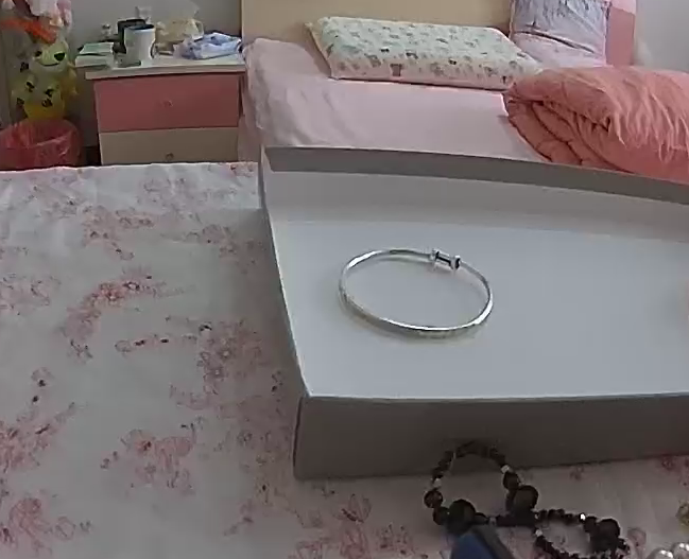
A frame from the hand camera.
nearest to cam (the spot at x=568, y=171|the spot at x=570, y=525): the spot at x=570, y=525
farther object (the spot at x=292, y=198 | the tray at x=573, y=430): the spot at x=292, y=198
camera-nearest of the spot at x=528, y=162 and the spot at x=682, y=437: the spot at x=682, y=437
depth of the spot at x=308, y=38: 82 in
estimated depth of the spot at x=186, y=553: 7 in
